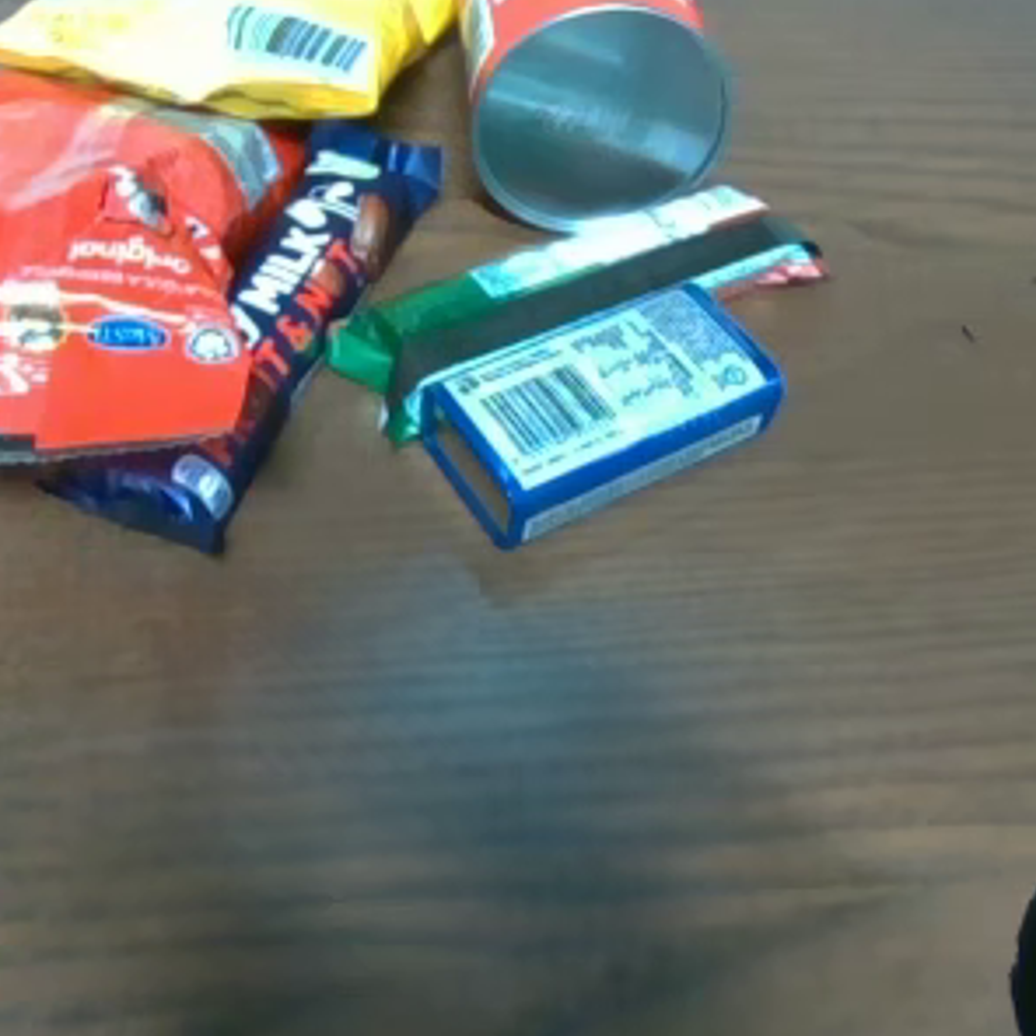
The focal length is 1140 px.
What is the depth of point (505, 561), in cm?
25.2
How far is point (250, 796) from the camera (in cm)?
21.5
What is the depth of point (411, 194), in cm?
30.8
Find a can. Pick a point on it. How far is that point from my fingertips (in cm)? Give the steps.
Where the fingertips would meet: at (476, 914), depth ≈ 9.5 cm
Can: at (593, 57), depth ≈ 27.9 cm
Ahead = object depth - fingertip depth = 27.9 - 9.5 = 18.4 cm
Right of the fingertips ≈ 2.7 cm
Down from the fingertips ≈ -14.5 cm
Distance = sqrt(ahead^2 + right^2 + down^2) = sqrt(18.4^2 + 2.7^2 + (-14.5)^2) = 23.6 cm
